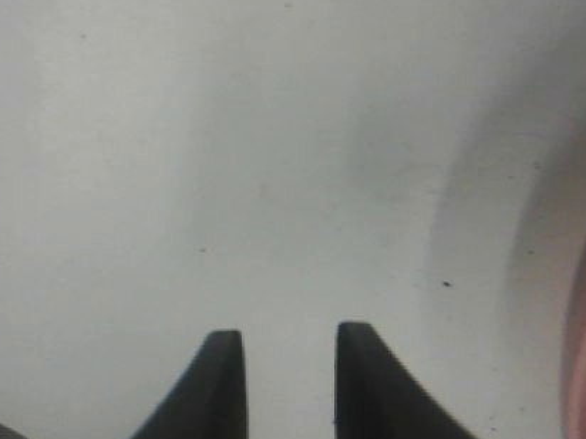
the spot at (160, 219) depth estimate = 0.200 m
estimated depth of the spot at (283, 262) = 0.205 m
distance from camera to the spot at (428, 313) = 0.211 m
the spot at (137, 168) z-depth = 0.195 m
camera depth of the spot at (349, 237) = 0.202 m
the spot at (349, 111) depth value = 0.189 m
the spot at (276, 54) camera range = 0.183 m
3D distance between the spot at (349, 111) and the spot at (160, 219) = 0.061 m
